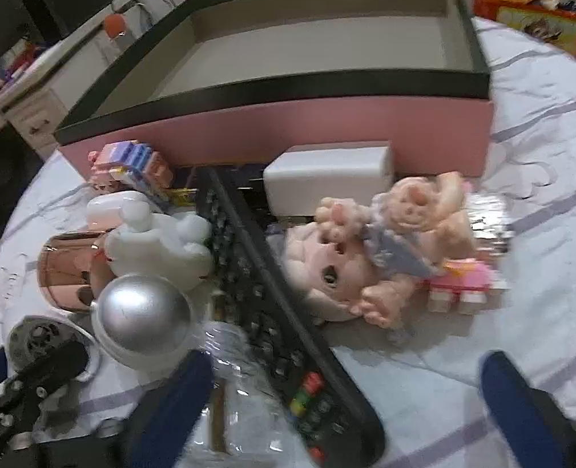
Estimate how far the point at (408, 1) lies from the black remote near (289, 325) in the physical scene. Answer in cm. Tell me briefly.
approx 32.5 cm
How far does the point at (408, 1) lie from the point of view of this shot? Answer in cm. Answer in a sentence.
Its depth is about 27.4 cm.
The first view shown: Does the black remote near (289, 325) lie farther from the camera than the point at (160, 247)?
no
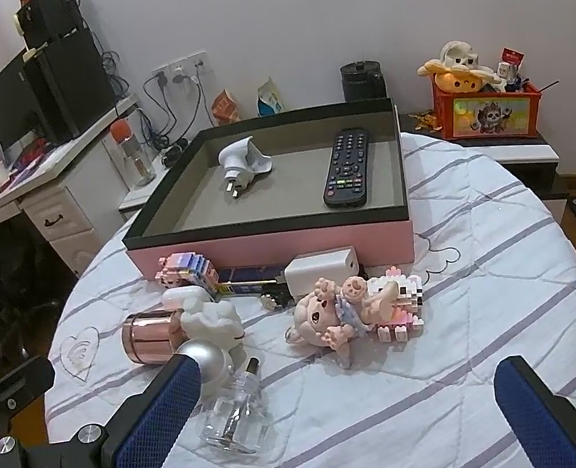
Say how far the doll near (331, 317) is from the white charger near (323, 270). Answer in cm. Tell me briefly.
Roughly 3.9 cm.
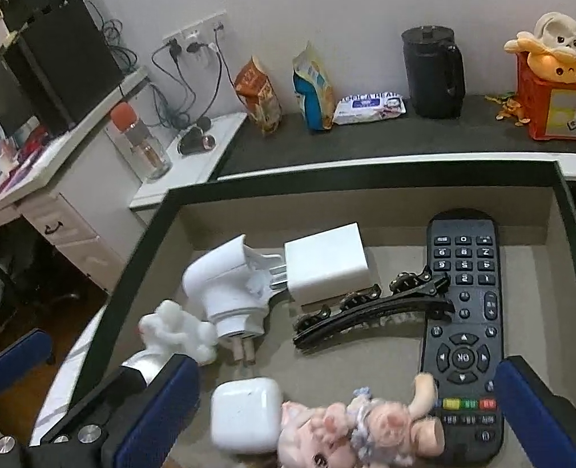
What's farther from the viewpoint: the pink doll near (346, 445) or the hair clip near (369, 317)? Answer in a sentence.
The farther one is the hair clip.
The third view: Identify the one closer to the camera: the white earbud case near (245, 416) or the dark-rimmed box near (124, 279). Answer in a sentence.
The white earbud case is in front.
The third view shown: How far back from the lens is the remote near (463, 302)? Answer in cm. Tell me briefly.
About 16.7 cm.
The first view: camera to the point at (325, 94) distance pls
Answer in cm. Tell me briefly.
Depth: 14.9 cm.
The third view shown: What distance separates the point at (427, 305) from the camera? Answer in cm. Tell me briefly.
Approximately 17.2 cm.
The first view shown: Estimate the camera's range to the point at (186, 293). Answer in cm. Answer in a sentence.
Its depth is about 16.1 cm.
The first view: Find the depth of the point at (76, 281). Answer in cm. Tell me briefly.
15.2 cm.
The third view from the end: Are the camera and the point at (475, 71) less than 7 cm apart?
no
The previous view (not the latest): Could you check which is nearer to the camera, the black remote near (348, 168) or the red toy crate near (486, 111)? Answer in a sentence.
It looks like the black remote is nearer.
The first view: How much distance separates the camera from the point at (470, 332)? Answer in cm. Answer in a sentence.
The point at (470, 332) sits about 12.0 cm away.
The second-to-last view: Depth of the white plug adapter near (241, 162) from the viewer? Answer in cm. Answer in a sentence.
I'd say 42.3 cm.
